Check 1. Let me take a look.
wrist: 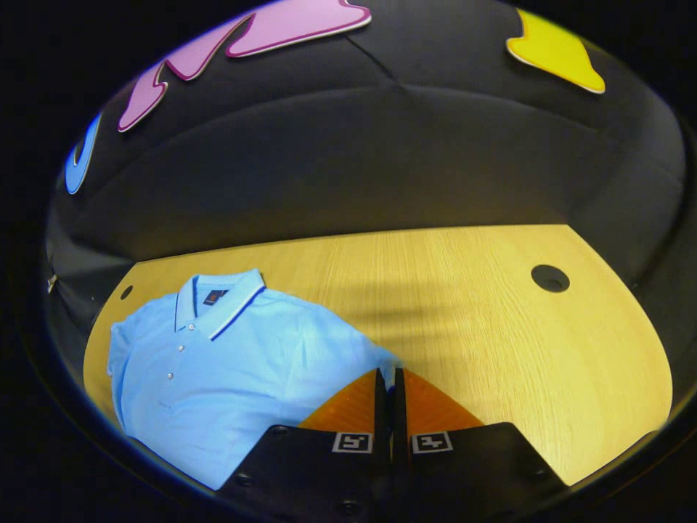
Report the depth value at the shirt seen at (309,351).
about 21.4 centimetres
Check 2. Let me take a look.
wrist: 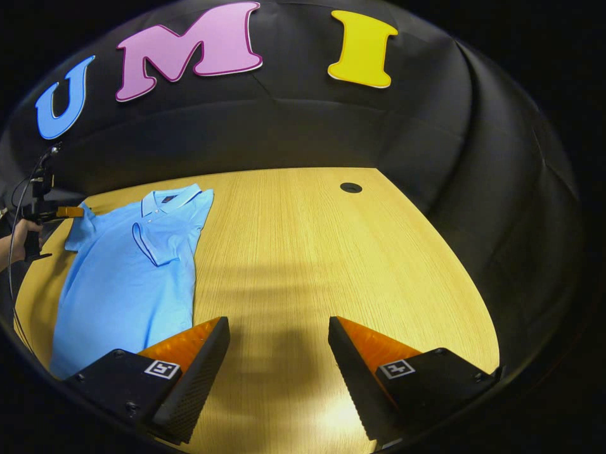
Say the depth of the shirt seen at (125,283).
about 22.6 centimetres
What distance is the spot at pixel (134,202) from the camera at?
about 42.5 centimetres
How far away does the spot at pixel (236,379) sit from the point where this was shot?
about 15.0 centimetres
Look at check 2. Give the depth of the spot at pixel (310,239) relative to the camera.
about 34.1 centimetres
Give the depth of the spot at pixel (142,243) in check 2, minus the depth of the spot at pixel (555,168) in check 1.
9.5 centimetres
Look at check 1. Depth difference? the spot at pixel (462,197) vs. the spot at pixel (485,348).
about 11.2 centimetres
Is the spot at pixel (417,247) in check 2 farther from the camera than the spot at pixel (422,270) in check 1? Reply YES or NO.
YES
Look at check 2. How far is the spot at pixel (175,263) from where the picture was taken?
about 27.2 centimetres
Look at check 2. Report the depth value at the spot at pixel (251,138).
about 47.1 centimetres
